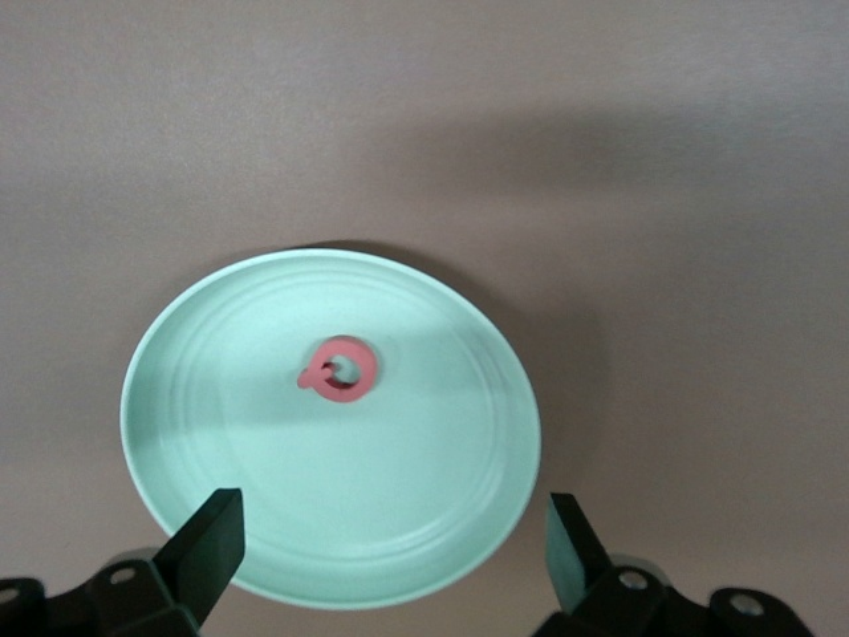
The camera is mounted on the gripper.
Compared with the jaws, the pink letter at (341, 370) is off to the left.
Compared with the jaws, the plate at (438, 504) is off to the right.
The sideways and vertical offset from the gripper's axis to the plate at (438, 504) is 2 cm right and 5 cm down.
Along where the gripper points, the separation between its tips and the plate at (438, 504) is 11 cm.
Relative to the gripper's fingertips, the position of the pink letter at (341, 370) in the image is higher.
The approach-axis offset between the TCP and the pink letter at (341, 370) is 9 cm.
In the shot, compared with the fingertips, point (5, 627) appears lower.
